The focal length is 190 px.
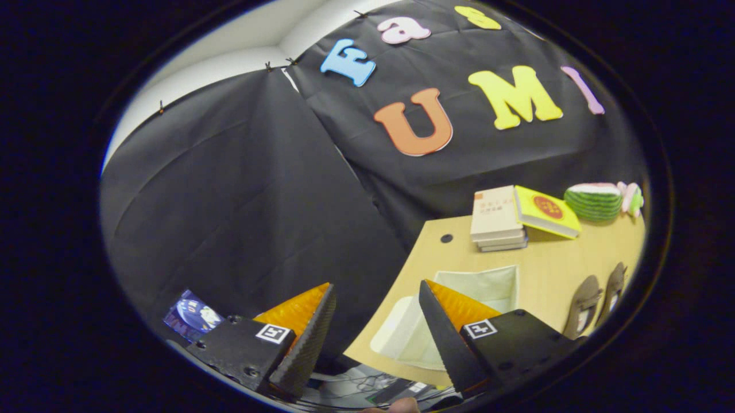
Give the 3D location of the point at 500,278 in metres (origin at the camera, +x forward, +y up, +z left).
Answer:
(0.310, -0.176, -0.284)

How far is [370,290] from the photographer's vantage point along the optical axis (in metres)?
1.017

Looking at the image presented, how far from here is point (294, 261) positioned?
78.4cm

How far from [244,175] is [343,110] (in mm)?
582

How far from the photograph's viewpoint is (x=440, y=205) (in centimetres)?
88.9

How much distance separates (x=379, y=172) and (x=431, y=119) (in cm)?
41.3

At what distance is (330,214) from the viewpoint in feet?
2.866

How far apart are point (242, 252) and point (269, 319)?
766 millimetres

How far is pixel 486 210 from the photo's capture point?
584mm

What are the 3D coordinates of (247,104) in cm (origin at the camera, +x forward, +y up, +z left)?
(59.6, 60.3, 62.5)

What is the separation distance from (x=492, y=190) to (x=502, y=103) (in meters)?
0.434

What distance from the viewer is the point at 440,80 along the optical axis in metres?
0.518

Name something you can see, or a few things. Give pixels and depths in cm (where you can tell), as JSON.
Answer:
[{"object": "pale storage box", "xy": [483, 284], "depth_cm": 34.3}, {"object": "watermelon-patterned plush", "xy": [594, 201]}, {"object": "wooden table", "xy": [551, 269]}, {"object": "yellow book", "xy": [545, 211]}]

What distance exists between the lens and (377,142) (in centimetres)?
84.1

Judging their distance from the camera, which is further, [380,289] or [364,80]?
[380,289]

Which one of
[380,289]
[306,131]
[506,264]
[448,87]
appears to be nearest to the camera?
[506,264]

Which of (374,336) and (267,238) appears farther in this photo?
(267,238)

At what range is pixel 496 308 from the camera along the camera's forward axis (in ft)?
1.096
